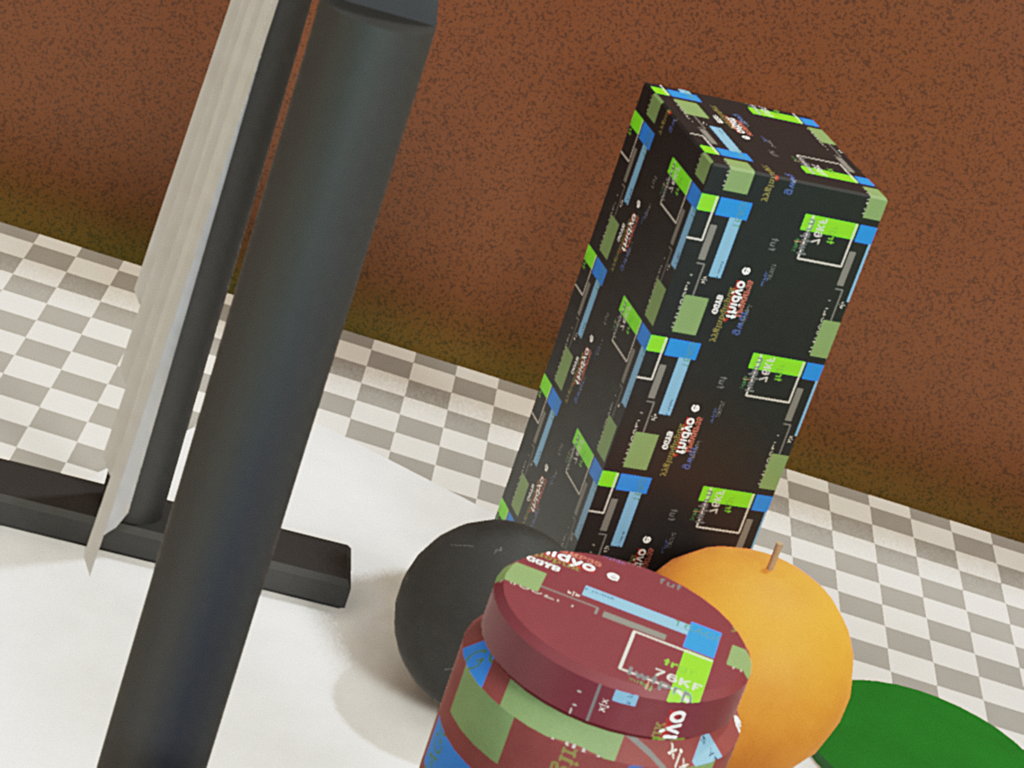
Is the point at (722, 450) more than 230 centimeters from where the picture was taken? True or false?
False

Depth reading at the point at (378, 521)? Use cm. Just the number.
103.8

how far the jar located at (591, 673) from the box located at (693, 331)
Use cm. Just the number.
25.5

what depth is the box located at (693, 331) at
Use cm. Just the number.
92.9

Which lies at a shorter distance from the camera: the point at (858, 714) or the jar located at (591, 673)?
jar located at (591, 673)

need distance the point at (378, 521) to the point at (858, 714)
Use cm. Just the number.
19.2

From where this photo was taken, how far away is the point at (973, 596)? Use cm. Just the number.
114.7

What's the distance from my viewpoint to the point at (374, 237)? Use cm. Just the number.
123.0

